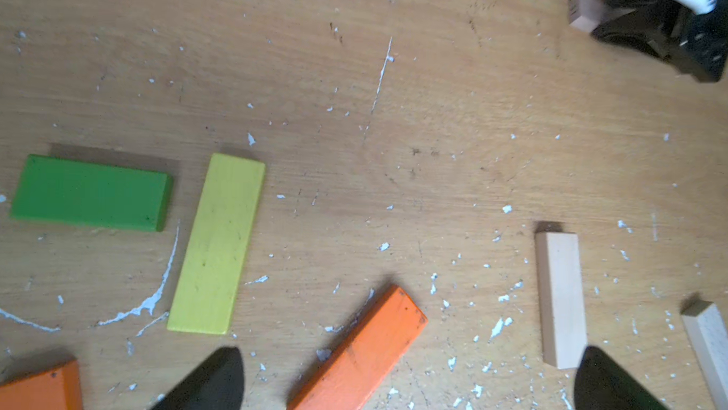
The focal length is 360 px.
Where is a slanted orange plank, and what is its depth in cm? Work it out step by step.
Position in the image: (355, 370)
Opposite edges: (332, 349), (379, 386)
Span in pixels = sqrt((379 - 332)**2 + (386 - 349)**2) = 60 px
Real span ~ 3.4 cm
Depth = focal length * real span / span in pixels = 360 * 3.4 / 60 = 20.4 cm
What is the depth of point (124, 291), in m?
0.189
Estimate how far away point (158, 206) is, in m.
0.190
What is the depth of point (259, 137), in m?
0.228
